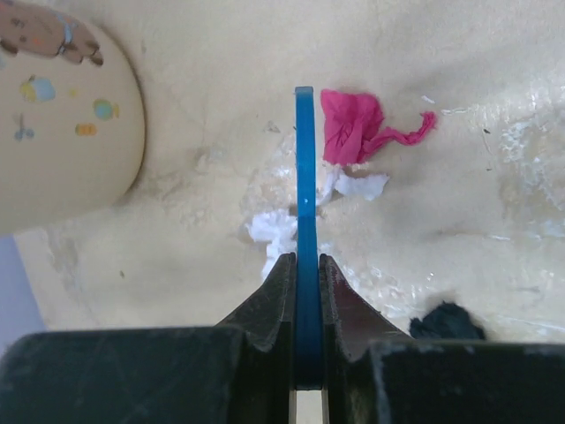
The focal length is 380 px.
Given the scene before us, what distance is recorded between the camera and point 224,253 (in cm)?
37.7

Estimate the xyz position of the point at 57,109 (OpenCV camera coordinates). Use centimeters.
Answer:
(-17.9, -8.2, 31.9)

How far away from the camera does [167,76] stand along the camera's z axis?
374 mm

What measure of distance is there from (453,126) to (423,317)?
0.136 meters

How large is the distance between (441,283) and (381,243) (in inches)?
1.98

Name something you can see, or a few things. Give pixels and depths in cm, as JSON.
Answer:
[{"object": "pink scrap", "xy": [355, 127], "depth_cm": 25.9}]

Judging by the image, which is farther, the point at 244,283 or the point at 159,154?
the point at 159,154

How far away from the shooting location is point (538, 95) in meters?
0.206

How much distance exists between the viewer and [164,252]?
0.430m

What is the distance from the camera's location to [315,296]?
11.5cm

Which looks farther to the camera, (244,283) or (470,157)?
(244,283)

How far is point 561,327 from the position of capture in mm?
221

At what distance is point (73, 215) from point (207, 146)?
0.526 feet

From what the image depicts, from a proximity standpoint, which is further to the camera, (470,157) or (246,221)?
(246,221)

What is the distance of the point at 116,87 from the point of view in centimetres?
36.5

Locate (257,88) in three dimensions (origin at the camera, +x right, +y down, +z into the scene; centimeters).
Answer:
(-2.0, -10.0, 31.7)

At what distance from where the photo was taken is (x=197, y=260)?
0.402 metres

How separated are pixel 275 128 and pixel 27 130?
18.7 centimetres
